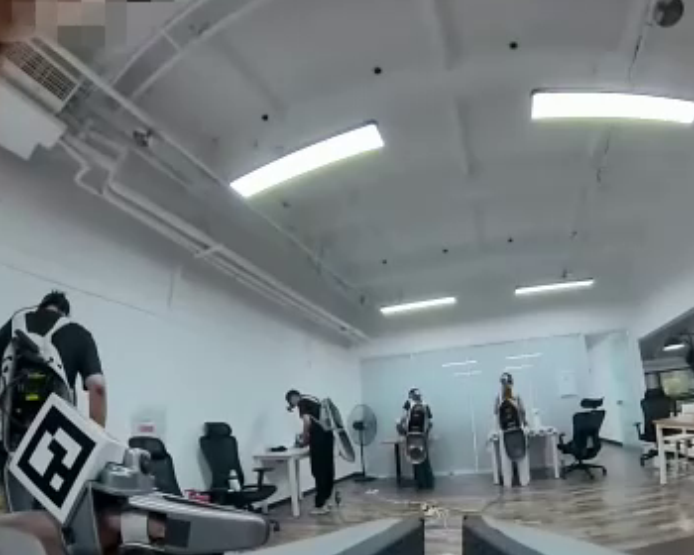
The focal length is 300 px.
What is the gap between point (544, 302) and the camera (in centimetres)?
457.9

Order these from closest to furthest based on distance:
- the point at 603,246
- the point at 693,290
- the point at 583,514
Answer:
the point at 583,514 < the point at 693,290 < the point at 603,246

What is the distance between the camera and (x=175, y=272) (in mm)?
3179

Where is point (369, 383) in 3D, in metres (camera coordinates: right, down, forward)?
(0.364, 1.944, 5.399)

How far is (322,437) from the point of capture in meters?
3.281

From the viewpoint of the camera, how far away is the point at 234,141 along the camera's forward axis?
3.042 m

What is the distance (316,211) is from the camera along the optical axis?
13.241 feet

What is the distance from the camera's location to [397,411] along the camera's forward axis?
4917mm

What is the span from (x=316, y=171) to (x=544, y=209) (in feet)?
9.258

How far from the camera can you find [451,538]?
1736 millimetres

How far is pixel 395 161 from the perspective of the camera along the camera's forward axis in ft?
10.575

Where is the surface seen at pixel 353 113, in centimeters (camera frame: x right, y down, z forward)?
(0.0, -145.3, 274.1)

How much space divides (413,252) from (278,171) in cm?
294.2

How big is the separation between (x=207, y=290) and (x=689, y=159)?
18.393 ft

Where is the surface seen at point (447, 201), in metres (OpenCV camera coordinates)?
(1.176, -0.985, 3.676)

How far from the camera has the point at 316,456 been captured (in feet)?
10.575

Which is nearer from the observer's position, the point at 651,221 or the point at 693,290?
the point at 693,290

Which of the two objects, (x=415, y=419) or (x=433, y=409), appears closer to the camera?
(x=415, y=419)

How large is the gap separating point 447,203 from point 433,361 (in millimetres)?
2772

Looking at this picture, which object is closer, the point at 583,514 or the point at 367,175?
the point at 583,514

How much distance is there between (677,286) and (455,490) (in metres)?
4.229

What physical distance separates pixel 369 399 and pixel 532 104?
5.024 metres

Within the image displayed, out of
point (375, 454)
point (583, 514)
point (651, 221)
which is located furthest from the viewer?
point (375, 454)
